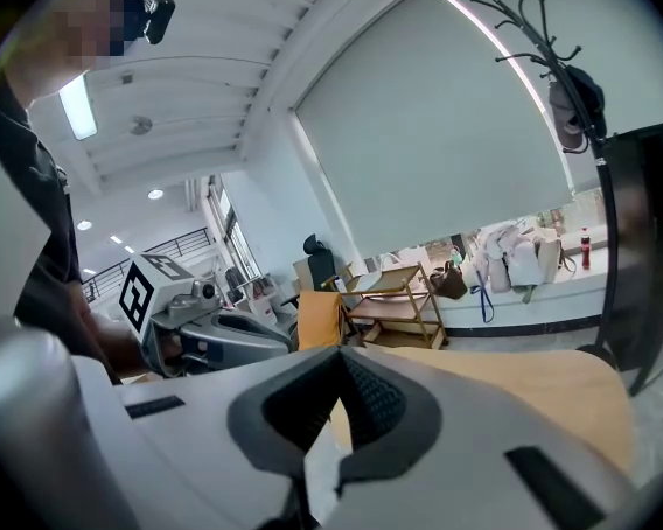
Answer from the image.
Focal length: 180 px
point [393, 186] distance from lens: 1.26 m
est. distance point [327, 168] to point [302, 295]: 1.26 m
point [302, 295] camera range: 1.21 m
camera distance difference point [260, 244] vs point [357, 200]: 1.34 m
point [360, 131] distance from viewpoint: 1.24 m
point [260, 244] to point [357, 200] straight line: 1.98 m
